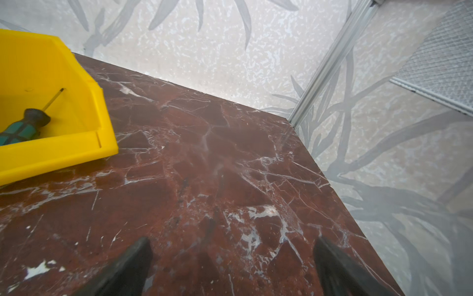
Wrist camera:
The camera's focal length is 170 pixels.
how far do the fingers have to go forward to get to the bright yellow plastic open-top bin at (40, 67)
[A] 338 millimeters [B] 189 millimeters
B
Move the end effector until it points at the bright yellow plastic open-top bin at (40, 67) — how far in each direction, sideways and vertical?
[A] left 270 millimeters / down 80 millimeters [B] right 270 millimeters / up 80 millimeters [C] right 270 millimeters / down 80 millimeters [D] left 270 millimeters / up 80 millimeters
D
